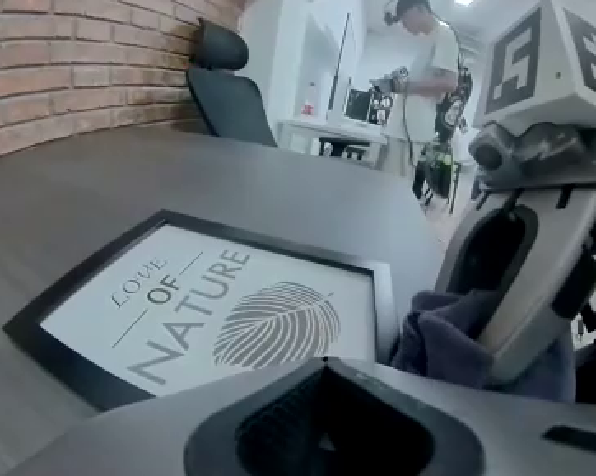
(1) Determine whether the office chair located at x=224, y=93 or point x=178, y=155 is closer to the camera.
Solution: Point x=178, y=155
